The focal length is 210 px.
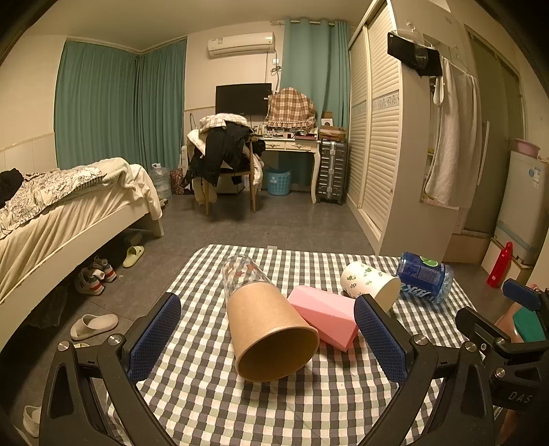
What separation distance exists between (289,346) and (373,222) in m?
1.637

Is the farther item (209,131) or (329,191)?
(329,191)

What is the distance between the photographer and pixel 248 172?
1.857 metres

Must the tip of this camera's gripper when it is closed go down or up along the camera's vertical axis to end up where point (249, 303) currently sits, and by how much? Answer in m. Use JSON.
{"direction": "down", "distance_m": 0.037}

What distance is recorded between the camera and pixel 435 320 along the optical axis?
0.244 meters

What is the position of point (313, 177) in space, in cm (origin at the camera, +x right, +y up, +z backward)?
(52.4, 63.0, -224.8)

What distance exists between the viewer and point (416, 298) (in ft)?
0.977

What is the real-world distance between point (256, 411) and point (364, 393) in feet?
0.389

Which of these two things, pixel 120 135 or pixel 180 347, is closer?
pixel 180 347

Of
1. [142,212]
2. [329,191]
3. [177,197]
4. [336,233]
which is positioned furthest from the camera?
[177,197]

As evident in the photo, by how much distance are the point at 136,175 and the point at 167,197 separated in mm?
1353

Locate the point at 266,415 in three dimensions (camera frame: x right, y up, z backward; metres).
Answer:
(0.000, -0.179, -0.152)

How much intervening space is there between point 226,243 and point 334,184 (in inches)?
55.23

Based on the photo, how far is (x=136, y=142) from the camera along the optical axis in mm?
2798

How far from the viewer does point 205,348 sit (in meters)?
0.227

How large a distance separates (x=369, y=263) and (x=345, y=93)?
2562 millimetres

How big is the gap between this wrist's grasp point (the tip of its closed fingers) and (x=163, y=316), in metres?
0.066

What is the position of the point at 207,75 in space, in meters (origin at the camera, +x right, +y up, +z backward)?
(-0.816, 2.195, -2.223)

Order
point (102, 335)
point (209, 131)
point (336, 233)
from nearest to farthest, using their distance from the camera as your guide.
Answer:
point (102, 335)
point (209, 131)
point (336, 233)

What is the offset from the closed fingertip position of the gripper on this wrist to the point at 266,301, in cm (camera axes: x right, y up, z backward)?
(0.0, -3.4, -8.0)

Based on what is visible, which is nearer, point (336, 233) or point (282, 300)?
point (282, 300)

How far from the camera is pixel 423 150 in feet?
3.034

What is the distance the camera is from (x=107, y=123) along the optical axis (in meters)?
2.040

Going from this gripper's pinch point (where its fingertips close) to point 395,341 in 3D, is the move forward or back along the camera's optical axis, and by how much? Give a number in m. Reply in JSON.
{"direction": "back", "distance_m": 0.067}

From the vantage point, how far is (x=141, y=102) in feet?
8.249

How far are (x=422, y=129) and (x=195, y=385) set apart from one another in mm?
1440

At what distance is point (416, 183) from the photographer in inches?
40.26
